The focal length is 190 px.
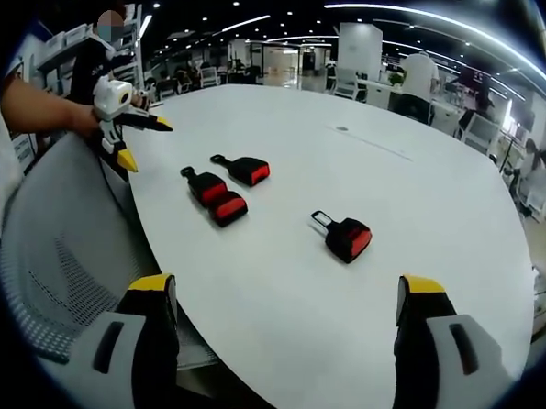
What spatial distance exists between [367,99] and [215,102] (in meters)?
2.380

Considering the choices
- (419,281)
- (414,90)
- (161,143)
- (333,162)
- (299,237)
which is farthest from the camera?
(414,90)

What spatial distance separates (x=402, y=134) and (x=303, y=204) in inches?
27.15

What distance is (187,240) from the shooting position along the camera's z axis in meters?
0.267

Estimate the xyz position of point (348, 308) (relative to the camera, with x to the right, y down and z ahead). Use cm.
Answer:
(8.4, 11.9, 18.8)

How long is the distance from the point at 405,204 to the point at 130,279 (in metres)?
0.489

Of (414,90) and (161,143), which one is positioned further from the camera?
(414,90)

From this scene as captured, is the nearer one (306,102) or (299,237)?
(299,237)

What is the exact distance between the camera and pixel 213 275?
0.739 feet

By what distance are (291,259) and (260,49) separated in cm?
634.9

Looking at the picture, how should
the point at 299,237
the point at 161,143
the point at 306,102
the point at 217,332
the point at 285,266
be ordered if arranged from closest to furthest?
the point at 217,332, the point at 285,266, the point at 299,237, the point at 161,143, the point at 306,102

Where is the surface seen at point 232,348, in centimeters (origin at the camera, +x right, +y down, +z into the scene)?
(-4.2, 14.8, 15.6)

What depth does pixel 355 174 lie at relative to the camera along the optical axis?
403 mm

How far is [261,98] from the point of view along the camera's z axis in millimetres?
1056

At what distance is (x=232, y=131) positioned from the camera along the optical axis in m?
0.610

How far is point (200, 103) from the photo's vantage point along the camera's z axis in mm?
1069

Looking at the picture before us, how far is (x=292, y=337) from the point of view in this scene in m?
0.167

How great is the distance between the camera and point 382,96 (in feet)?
7.022

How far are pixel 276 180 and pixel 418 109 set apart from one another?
2340mm

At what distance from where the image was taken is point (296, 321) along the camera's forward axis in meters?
0.181

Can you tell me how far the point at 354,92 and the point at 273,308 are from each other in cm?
308.1

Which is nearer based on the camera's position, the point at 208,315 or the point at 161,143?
the point at 208,315

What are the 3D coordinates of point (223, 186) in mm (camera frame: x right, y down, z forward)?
(-83, -30, 319)
